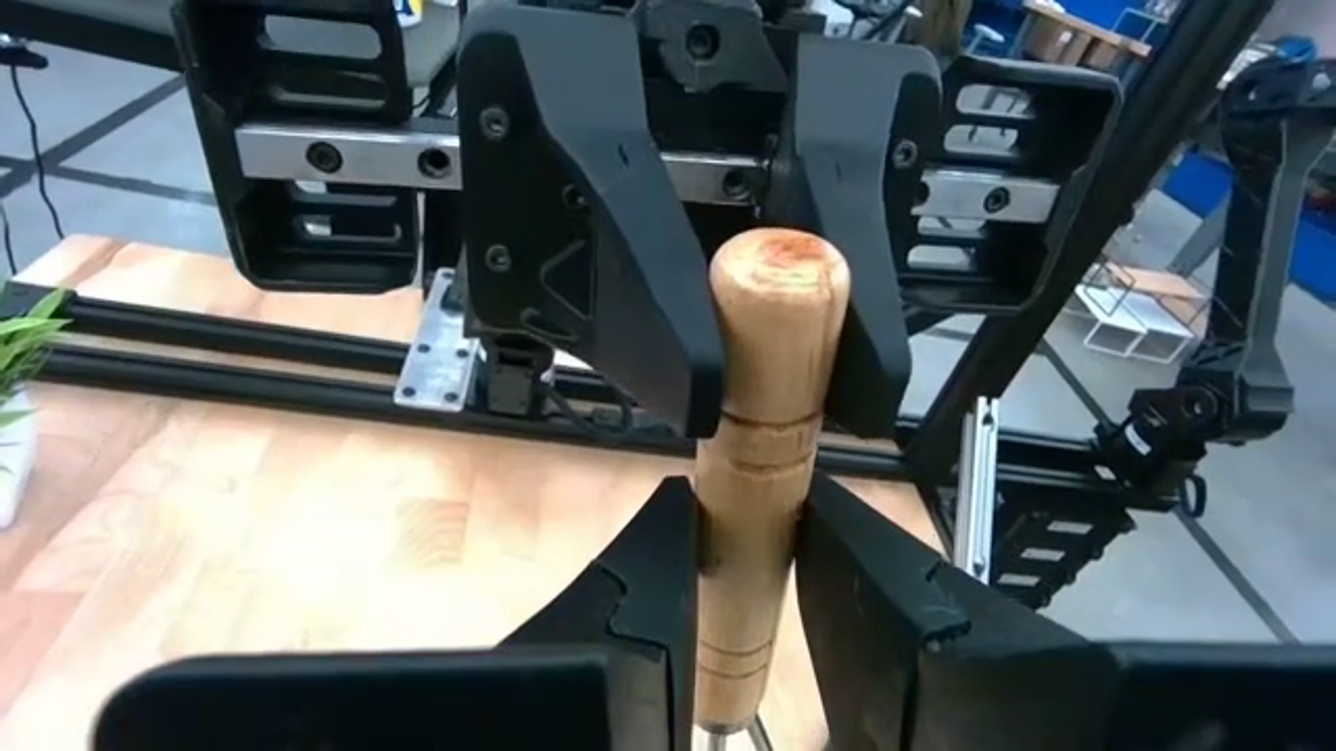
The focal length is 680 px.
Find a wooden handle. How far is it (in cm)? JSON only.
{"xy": [750, 628], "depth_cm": 10.3}
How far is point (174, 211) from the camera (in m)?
2.10
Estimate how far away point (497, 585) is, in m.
0.42
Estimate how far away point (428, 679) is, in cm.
3.5
